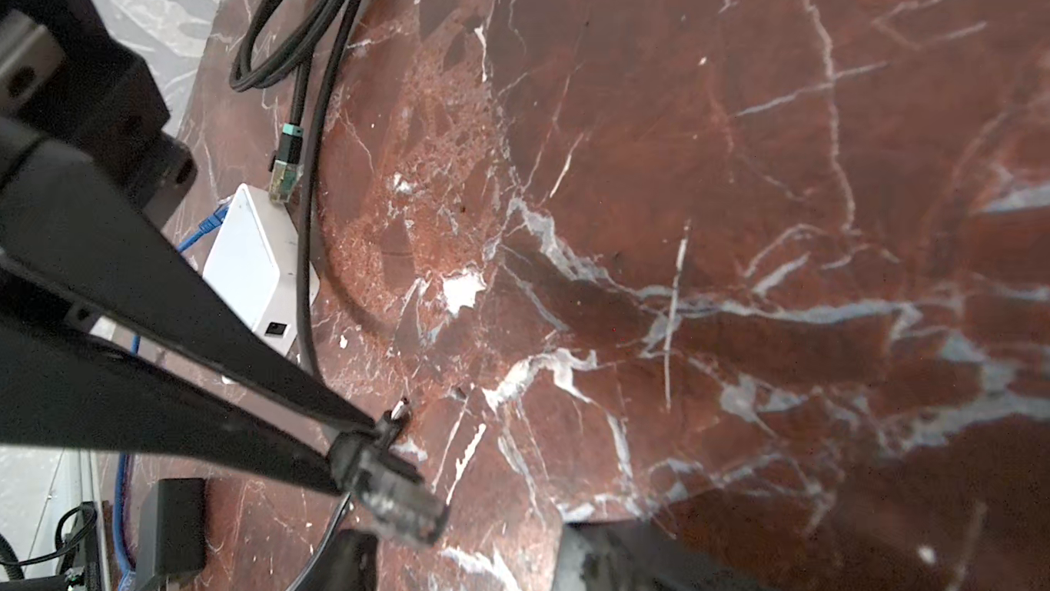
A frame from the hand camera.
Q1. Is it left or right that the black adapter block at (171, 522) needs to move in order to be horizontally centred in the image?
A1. Right

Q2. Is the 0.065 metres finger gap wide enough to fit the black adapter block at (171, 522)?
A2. Yes

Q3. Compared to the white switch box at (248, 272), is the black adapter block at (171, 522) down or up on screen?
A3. Down

